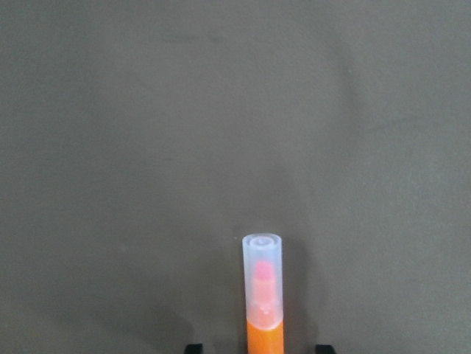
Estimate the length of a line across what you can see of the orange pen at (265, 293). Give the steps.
Physical size ≈ 1.5 cm
Edges: (245, 294), (282, 293)
Size in the image = sqrt((282 - 245)^2 + (294 - 293)^2) = 37 px
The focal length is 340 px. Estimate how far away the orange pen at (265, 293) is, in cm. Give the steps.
Depth = focal length * physical size / size in the image = 340 * 1.5 / 37 = 13.8 cm
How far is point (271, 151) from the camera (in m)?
0.14
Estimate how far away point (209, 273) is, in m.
0.15
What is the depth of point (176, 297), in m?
0.15
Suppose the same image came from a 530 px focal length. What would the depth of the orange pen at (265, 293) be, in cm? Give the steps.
Depth = focal length * physical size / size in the image = 530 * 1.5 / 37 = 21.5 cm
